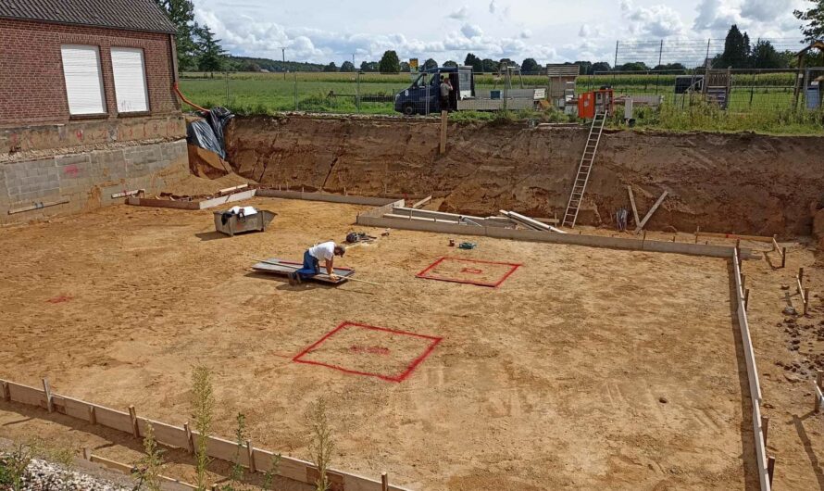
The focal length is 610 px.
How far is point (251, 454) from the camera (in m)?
7.008
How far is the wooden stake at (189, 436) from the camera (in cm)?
743.4
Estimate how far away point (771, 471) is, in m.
6.590
